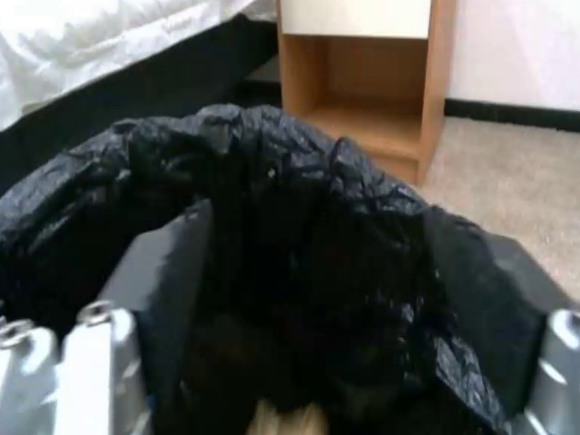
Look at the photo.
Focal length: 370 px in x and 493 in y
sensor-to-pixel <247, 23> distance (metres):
0.982
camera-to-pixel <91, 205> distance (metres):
0.182
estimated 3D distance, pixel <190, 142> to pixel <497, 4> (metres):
1.139
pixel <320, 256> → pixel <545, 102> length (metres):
1.152
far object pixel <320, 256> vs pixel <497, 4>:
pixel <497, 4>
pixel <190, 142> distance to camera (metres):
0.197
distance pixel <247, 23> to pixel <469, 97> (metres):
0.710
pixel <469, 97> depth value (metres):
1.156
